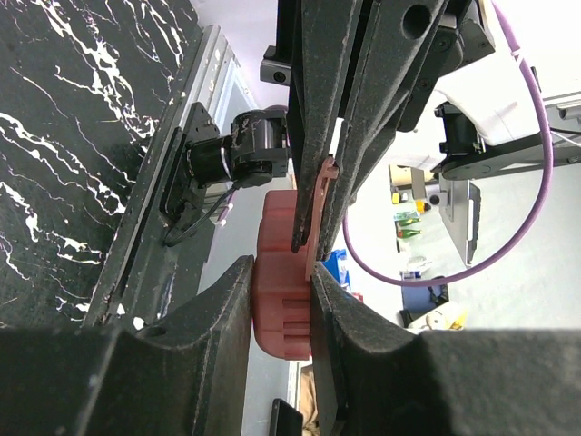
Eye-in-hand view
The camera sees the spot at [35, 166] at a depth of 0.287m.
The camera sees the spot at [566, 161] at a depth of 0.569m.
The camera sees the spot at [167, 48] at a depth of 0.480m.
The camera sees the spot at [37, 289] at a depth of 0.276m.
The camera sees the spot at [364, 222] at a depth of 2.676m.
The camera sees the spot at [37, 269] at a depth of 0.278m.
